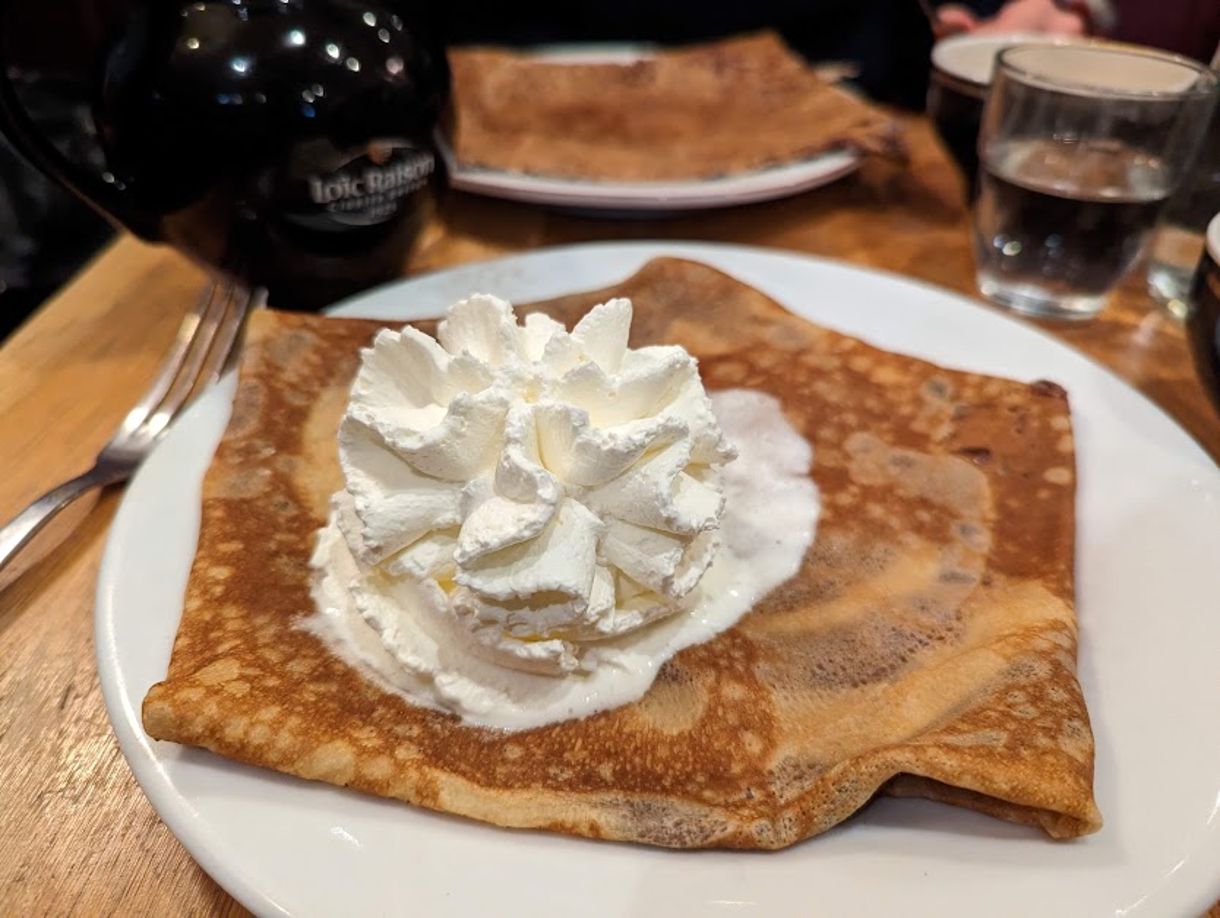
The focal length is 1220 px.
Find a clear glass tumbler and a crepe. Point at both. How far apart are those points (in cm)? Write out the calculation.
Clear glass tumbler: pixel (1080, 168), depth ≈ 40.7 cm
Crepe: pixel (736, 705), depth ≈ 26.9 cm
Gap in the image plane ≈ 19.9 cm
Depth gap = 40.7 − 26.9 = 13.8 cm
Straight-line distance = √(gap in the image plane² + depth gap²) = √(19.9² + 13.8²) = 24.2 cm
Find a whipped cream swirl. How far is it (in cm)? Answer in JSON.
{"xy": [527, 483], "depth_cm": 26.6}
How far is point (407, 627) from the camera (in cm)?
27.6
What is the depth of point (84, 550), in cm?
32.0
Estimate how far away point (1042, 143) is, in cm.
41.0
